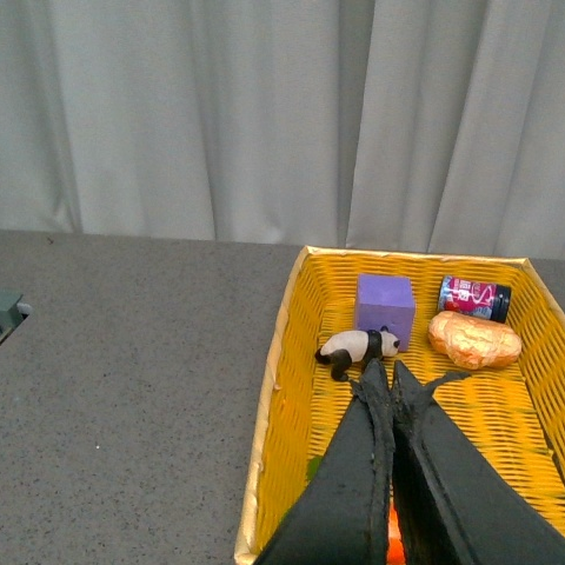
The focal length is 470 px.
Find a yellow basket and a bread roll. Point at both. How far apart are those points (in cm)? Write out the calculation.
Yellow basket: pixel (544, 417), depth ~ 44.3 cm
Bread roll: pixel (473, 341), depth ~ 46.6 cm
Difference in the image plane ~ 9.2 cm
Depth difference = 46.6 - 44.3 = 2.3 cm
Total distance = sqrt(difference in the image plane**2 + depth difference**2) = sqrt(9.2**2 + 2.3**2) = 9.5 cm
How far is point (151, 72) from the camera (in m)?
0.581
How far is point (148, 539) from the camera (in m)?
0.339
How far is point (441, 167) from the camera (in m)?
0.648
